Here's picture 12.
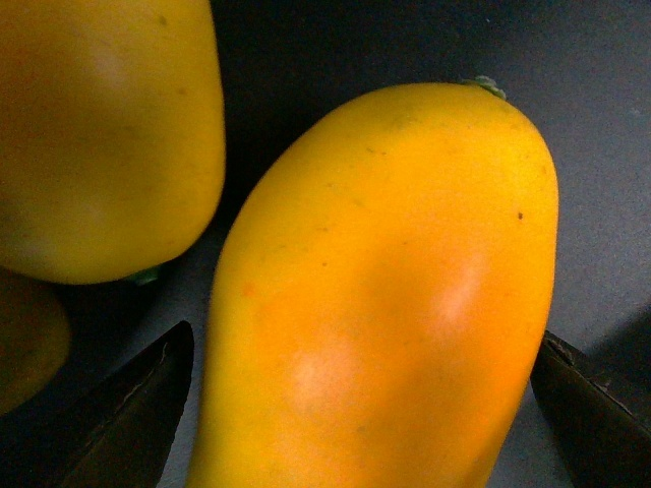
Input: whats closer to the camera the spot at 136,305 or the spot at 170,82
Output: spot at 170,82
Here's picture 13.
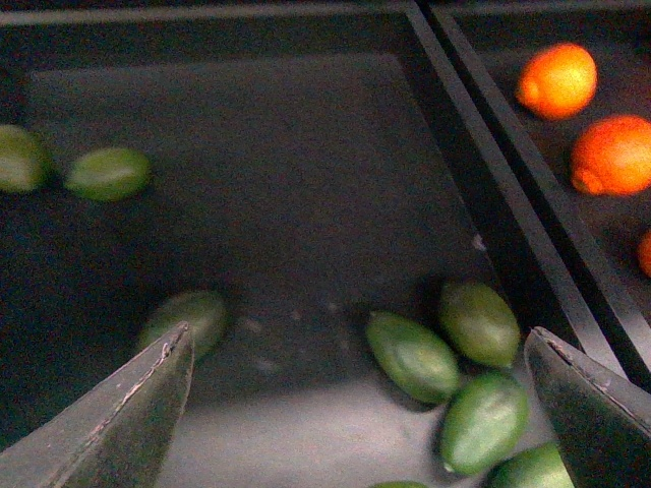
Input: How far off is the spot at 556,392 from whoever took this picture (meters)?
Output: 0.088
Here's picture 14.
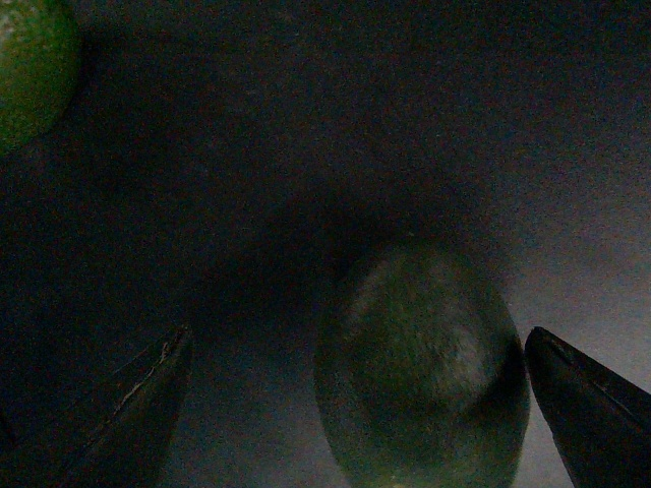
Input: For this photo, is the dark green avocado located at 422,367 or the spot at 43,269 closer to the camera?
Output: dark green avocado located at 422,367
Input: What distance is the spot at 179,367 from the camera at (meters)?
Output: 0.092
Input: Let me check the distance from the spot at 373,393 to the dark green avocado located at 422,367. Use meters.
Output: 0.012
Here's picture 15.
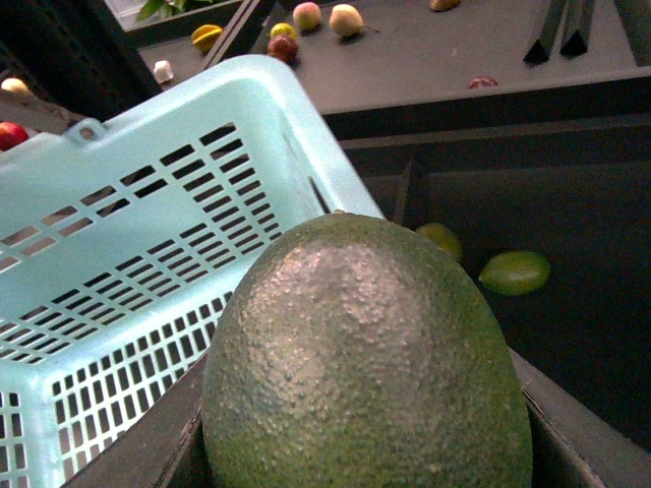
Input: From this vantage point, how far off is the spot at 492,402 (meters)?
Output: 0.061
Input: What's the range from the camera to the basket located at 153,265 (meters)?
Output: 0.342
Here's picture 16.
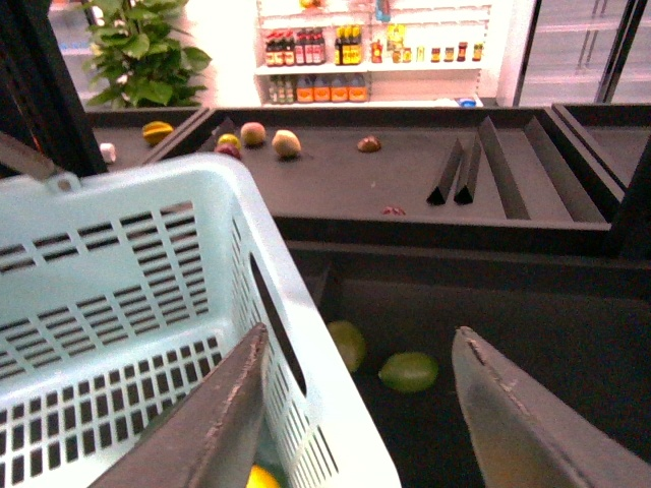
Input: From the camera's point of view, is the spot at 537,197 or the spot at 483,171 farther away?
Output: spot at 483,171
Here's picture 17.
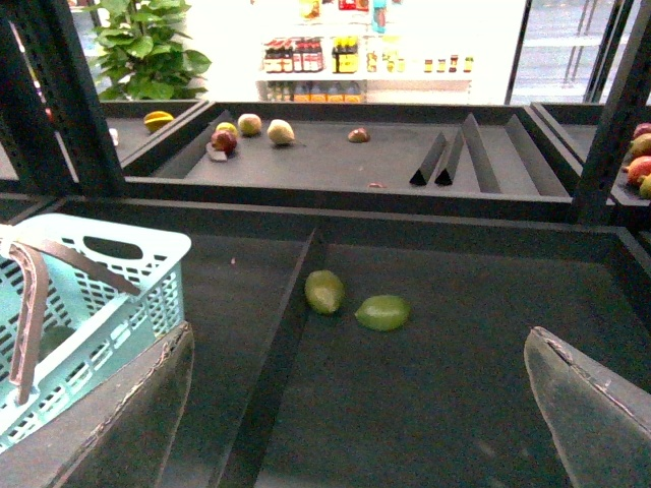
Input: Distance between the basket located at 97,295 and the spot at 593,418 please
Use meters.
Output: 0.675
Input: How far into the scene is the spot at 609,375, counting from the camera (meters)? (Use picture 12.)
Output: 0.079
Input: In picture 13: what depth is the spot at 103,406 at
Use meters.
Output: 0.070
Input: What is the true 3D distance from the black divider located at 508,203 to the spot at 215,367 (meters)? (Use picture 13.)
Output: 0.327
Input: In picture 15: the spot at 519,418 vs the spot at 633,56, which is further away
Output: spot at 633,56
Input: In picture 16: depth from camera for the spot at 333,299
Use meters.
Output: 0.740
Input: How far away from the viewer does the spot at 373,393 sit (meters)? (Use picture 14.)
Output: 0.087
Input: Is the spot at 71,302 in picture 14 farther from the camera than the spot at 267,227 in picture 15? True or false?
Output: False.
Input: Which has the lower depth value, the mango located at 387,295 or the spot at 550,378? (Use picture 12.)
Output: mango located at 387,295
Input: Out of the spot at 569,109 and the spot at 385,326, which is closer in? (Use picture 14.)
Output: spot at 385,326
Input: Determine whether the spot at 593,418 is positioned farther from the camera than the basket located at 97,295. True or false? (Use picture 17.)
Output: False.
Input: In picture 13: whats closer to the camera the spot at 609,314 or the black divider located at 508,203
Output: spot at 609,314
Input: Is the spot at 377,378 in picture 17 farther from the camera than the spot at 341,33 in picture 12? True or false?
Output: True.
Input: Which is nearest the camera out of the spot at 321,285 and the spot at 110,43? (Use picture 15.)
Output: spot at 321,285
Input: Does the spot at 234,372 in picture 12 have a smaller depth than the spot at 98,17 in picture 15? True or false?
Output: True.
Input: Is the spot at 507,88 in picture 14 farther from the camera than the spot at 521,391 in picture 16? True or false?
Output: True.
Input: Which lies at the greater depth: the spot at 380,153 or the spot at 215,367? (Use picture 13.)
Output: spot at 380,153
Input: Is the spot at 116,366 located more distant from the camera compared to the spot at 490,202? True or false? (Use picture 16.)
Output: False.
